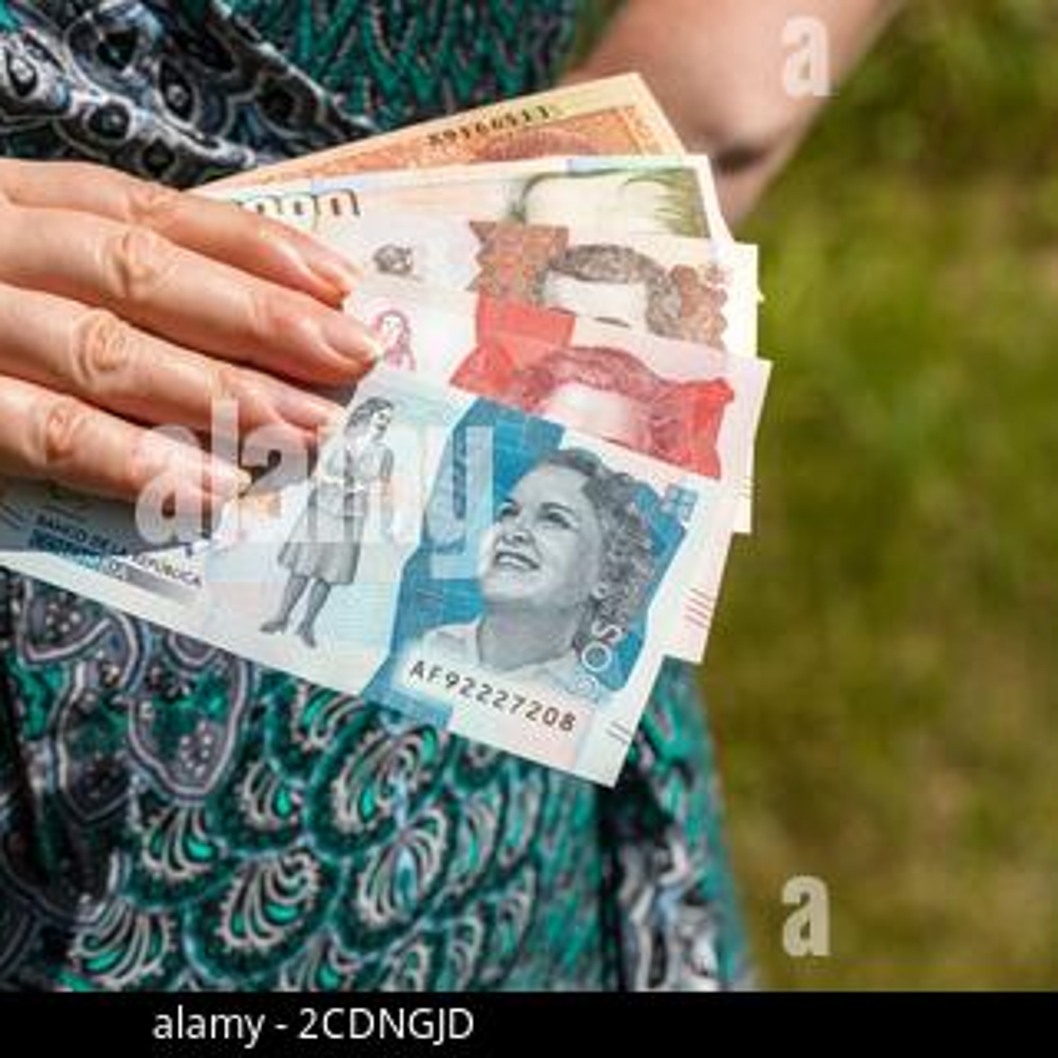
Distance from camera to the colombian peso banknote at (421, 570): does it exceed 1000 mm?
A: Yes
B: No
B

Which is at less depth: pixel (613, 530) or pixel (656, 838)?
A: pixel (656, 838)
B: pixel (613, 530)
B

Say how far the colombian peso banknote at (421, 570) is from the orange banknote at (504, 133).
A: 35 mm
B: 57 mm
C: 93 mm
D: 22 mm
C

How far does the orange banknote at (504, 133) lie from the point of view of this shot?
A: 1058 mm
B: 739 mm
B

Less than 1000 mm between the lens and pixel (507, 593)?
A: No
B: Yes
B

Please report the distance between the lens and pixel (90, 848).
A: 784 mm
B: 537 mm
A

